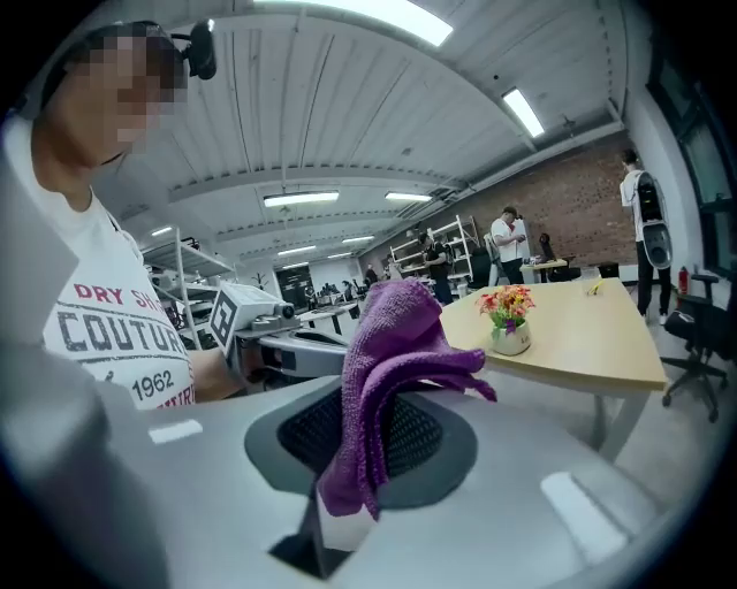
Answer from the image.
I'm wondering how far the surface at (x=498, y=329) is from the pot @ (x=509, y=337).
Answer: around 0.04 metres
what is distance of the pot @ (x=509, y=337) to the camera
Answer: around 0.43 metres
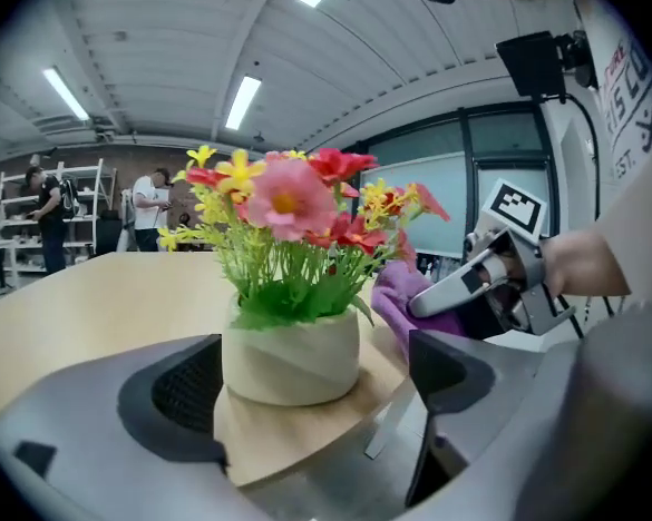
I'm wondering how far the surface at (x=234, y=117) is from the surface at (x=463, y=207).
Answer: around 3.26 metres
what is distance of the surface at (x=451, y=208) to the camera
Answer: around 1.69 metres
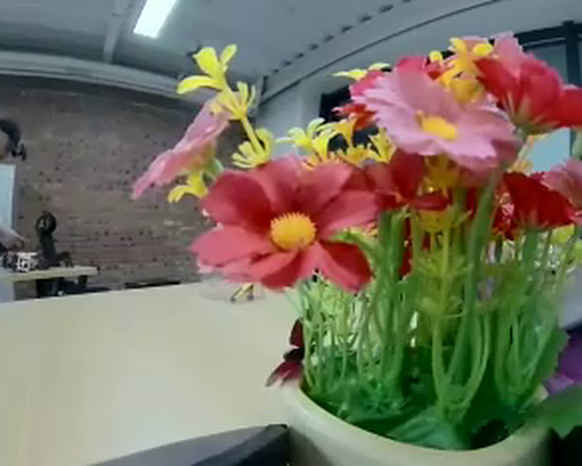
I'm wondering how far the surface at (x=293, y=24) is from the surface at (x=158, y=140).
Answer: around 1.98 metres
what is distance of the surface at (x=160, y=196) to the camera
Answer: around 3.77 metres
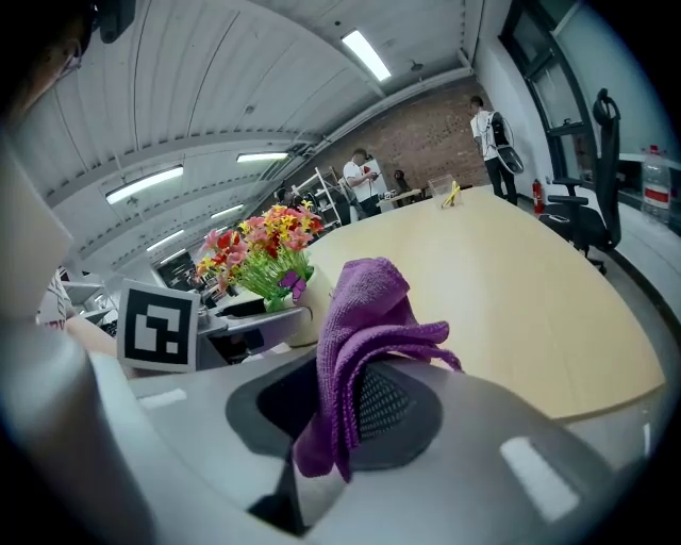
I'm wondering how far the surface at (x=375, y=124) is from the surface at (x=407, y=155).
Answer: around 1.05 metres
what is distance of the surface at (x=321, y=170) to the camera
Answer: around 4.16 metres
